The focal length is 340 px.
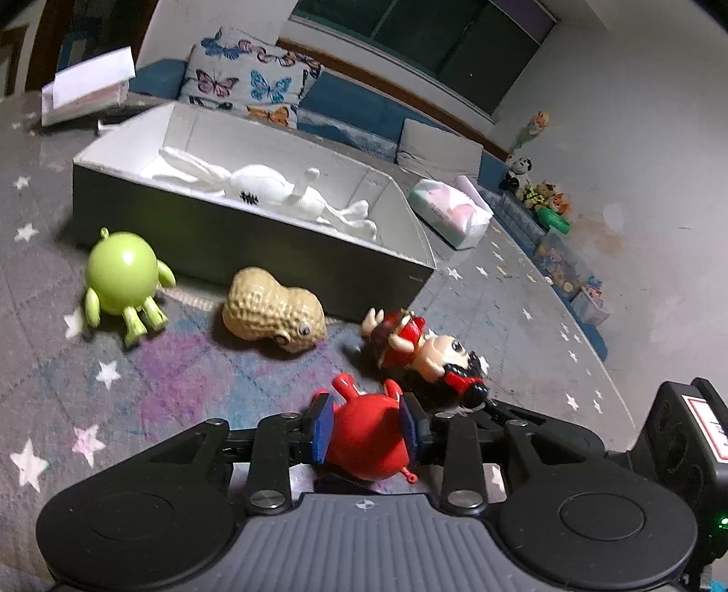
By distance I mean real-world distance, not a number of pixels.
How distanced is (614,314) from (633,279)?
25.6 centimetres

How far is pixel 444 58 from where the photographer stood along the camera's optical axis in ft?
7.081

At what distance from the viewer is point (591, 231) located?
1.845m

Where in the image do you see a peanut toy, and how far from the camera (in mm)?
(273, 313), 199 mm

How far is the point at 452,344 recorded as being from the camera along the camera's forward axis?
22.8cm

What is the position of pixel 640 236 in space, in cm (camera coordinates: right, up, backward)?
(169.4, 52.2, -153.8)

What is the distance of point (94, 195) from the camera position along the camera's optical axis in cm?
15.8

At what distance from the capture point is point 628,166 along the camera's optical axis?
156.4cm

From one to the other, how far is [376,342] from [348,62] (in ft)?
7.704

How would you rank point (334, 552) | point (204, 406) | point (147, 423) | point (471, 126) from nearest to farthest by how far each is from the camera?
1. point (334, 552)
2. point (147, 423)
3. point (204, 406)
4. point (471, 126)

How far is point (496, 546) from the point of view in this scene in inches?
1.83

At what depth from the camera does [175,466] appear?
0.063 m

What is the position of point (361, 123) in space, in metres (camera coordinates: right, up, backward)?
(-0.029, 1.167, -1.764)

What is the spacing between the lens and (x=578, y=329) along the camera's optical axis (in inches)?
22.94

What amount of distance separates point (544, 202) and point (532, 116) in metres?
0.879

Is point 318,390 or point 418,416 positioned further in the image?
point 318,390

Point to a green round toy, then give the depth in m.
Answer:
(123, 282), 0.150 m

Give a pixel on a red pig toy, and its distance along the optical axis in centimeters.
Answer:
(368, 439), 15.8 centimeters

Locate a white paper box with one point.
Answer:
(86, 90)

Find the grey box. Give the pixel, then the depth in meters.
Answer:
(255,247), 0.211 meters

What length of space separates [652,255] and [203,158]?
2239mm

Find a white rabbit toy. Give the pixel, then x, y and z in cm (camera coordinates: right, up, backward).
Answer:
(263, 188), at (-9.3, 11.9, -27.9)

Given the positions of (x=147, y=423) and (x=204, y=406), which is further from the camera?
(x=204, y=406)
